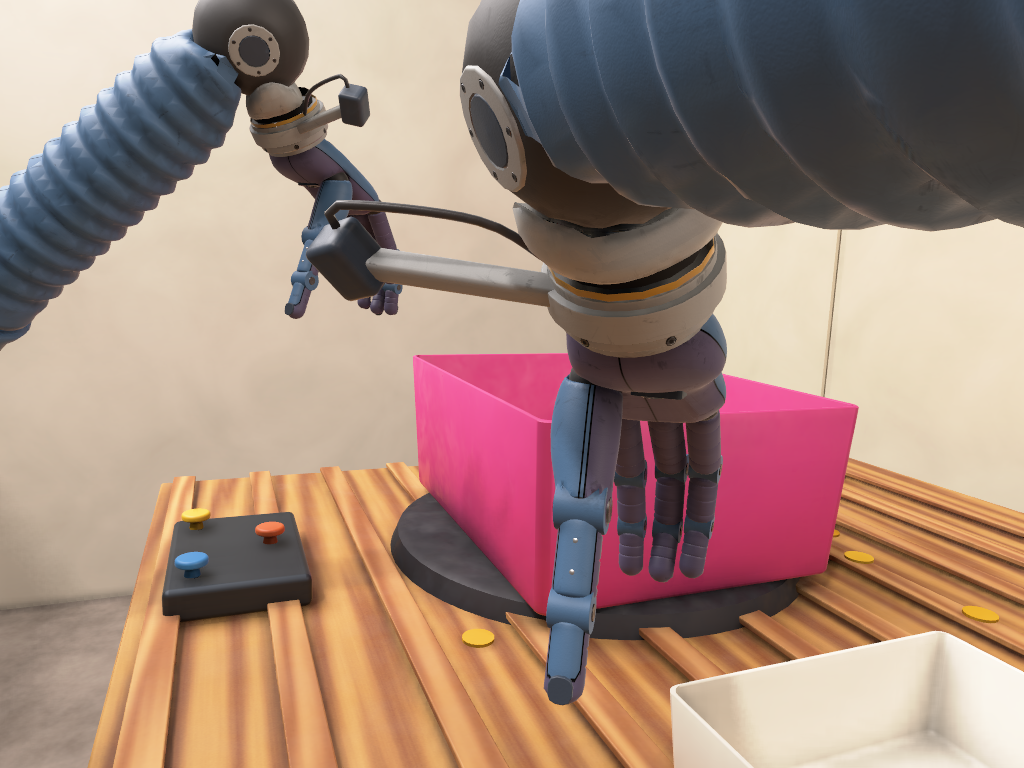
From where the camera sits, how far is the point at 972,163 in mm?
88

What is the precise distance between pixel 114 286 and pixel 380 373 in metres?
0.898

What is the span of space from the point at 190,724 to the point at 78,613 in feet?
6.816

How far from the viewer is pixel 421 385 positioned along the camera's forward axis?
1.183 m

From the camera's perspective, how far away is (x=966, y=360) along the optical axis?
1.700 meters

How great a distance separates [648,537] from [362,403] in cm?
198.0

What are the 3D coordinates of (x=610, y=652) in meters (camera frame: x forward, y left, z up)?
(0.779, -0.105, -0.287)

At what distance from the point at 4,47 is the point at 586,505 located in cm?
257.0

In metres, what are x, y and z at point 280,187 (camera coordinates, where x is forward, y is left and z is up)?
(2.443, 0.775, 0.658)

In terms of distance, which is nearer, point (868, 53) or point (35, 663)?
point (868, 53)

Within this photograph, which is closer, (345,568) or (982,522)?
(345,568)

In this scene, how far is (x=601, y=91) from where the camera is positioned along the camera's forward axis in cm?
14.8

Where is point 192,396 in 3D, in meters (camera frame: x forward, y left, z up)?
(2.446, 1.071, -0.042)

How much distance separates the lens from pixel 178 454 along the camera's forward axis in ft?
8.068

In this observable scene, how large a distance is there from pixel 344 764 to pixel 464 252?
89.23 inches

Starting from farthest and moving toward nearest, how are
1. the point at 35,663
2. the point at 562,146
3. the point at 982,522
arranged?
the point at 35,663 → the point at 982,522 → the point at 562,146

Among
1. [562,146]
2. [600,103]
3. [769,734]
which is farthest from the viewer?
[769,734]

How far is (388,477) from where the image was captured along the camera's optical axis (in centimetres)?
138.6

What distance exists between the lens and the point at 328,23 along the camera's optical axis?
241.7cm

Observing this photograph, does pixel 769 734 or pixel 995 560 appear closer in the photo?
pixel 769 734

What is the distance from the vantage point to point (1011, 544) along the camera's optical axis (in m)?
1.146

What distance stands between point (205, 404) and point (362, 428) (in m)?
0.539

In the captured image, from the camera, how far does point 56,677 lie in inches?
77.97
